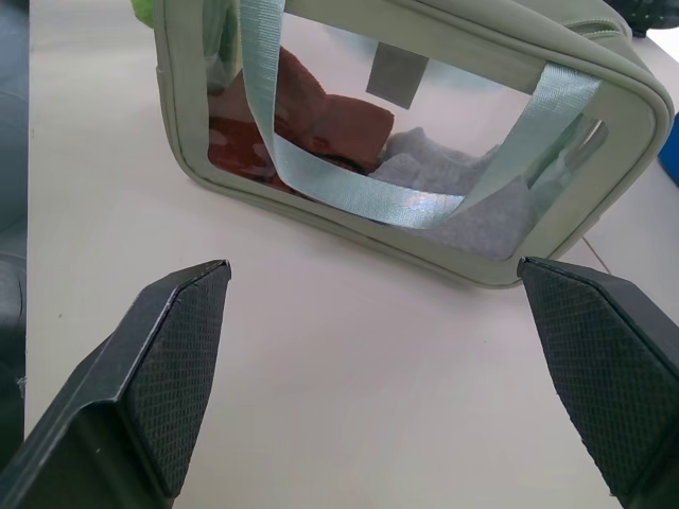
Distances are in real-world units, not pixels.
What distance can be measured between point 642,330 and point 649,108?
0.17 meters

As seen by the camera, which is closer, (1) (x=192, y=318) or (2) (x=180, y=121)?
(1) (x=192, y=318)

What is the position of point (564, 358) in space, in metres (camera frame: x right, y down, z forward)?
(0.046, 0.021, 0.082)

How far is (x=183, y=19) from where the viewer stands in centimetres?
20.8

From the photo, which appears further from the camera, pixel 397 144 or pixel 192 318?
pixel 397 144

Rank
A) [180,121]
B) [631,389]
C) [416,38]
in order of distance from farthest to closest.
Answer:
[180,121] → [416,38] → [631,389]

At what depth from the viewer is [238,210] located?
0.940 ft

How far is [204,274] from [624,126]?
20.0 centimetres

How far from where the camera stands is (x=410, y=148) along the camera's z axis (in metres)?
0.28

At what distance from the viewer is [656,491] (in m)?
0.06

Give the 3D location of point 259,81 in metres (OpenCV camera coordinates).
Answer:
(-0.036, -0.085, 0.204)

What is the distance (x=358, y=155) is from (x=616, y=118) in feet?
0.44

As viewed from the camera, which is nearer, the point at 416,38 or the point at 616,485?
the point at 616,485

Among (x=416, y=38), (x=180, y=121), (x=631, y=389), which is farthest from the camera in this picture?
(x=180, y=121)

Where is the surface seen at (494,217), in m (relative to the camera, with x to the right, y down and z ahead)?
(0.100, -0.023, 0.260)

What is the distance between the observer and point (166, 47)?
21.9 centimetres

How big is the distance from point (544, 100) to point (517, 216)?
0.09 meters

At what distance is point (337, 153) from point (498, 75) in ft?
0.34

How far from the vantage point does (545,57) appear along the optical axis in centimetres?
16.8

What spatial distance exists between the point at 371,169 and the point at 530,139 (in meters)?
0.10

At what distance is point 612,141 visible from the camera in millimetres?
196

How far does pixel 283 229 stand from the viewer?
284mm

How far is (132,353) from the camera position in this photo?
0.06m
